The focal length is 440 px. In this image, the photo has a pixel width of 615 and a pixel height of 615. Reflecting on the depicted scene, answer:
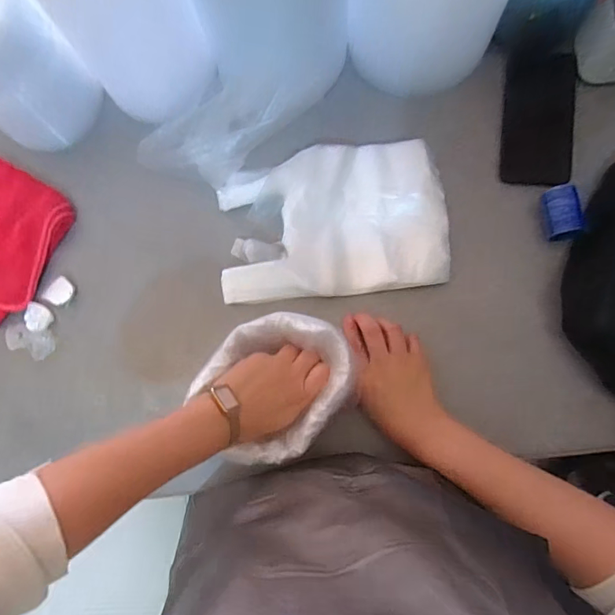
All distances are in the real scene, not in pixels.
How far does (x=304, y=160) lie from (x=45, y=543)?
0.44 meters

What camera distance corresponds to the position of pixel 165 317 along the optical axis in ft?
1.77

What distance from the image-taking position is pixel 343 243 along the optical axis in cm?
51.6

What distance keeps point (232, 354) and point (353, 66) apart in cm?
39.9

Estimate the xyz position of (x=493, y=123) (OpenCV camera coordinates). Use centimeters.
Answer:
(21.8, -21.6, 54.6)

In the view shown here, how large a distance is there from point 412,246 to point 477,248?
0.07 m

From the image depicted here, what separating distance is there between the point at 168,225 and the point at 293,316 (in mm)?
234

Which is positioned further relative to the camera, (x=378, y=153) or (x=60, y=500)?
(x=378, y=153)

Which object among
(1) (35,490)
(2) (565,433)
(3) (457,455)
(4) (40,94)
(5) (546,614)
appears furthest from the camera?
(4) (40,94)

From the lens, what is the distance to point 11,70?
1.590ft

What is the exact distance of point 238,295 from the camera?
51.8 cm

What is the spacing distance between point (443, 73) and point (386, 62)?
0.227ft

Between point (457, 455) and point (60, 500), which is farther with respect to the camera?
point (457, 455)

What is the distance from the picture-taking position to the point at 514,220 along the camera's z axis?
1.670 feet

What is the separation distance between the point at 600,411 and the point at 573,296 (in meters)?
0.12

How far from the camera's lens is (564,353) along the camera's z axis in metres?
0.48

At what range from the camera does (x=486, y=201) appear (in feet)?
1.71

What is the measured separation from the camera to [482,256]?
0.51 meters

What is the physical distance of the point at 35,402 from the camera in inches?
20.17

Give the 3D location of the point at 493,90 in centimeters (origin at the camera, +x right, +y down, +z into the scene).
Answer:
(22.0, -25.6, 55.1)

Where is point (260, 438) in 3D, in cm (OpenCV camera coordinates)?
(-4.7, 12.8, 42.1)

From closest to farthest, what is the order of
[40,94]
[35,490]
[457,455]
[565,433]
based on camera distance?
[35,490], [457,455], [565,433], [40,94]

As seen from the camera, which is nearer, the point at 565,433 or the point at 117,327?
the point at 565,433
